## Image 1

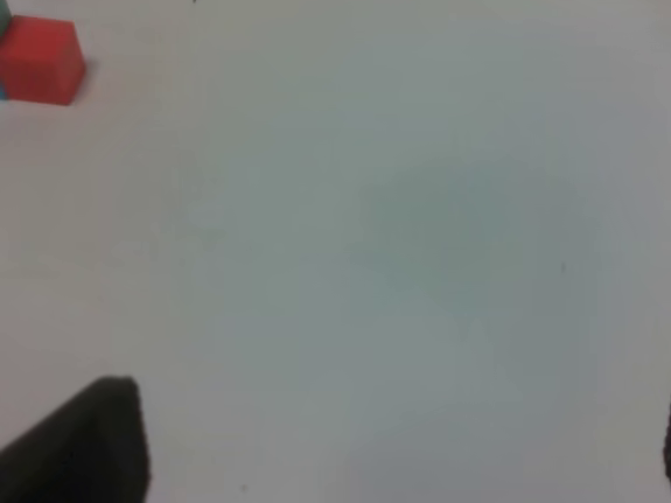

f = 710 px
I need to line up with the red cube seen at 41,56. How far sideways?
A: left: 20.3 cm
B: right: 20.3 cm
A: left: 20.3 cm
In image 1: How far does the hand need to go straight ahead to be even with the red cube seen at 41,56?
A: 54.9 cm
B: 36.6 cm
B: 36.6 cm
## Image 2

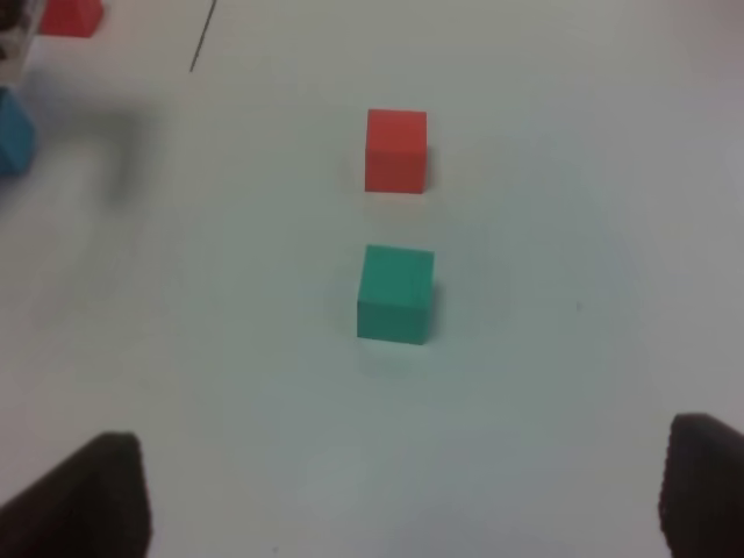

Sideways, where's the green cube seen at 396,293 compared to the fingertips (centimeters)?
right: 1.7 cm
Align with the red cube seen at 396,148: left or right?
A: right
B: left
A: right
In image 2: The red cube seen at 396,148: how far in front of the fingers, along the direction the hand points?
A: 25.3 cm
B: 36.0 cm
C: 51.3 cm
B: 36.0 cm
